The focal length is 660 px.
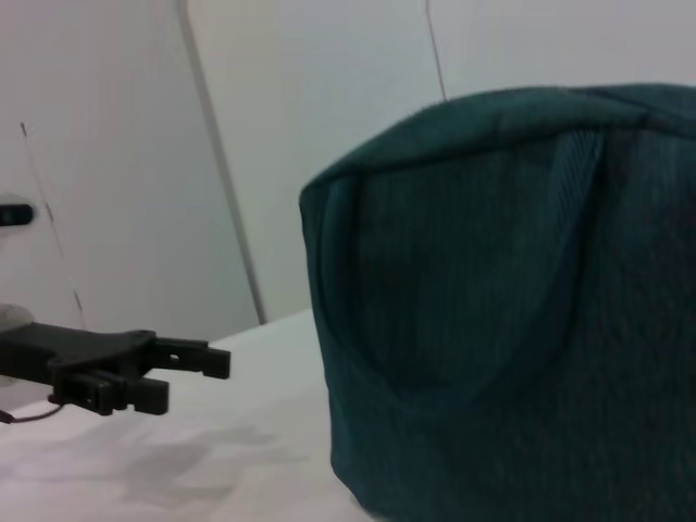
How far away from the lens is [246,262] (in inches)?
49.68

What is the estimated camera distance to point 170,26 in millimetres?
1172

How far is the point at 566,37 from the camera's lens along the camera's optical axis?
1.803ft

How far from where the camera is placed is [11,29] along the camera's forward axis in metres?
1.102

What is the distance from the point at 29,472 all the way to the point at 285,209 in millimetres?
624

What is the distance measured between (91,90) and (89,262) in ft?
0.989

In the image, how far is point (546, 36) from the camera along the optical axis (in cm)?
56.4

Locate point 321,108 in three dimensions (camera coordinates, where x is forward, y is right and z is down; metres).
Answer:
(0.876, -0.045, -0.205)

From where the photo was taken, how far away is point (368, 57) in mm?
761

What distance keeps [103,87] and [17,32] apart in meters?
0.156

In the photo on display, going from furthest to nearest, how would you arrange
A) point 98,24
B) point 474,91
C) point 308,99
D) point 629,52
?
point 98,24 → point 308,99 → point 474,91 → point 629,52

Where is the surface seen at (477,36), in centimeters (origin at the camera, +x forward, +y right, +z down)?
(62.2, 11.5, -21.2)

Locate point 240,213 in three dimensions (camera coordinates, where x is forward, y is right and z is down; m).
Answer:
(1.221, -0.212, -0.091)

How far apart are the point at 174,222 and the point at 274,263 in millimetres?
214

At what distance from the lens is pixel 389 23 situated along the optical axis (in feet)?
2.345

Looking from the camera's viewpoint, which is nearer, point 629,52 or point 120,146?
point 629,52

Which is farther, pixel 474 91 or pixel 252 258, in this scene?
pixel 252 258

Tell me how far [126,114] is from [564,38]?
0.853 m

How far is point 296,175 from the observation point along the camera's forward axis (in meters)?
0.992

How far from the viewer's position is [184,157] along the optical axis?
1.212m

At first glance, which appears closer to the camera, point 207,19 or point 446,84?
point 446,84

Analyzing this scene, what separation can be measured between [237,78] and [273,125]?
4.83 inches

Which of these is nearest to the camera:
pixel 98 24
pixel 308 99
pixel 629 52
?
pixel 629 52
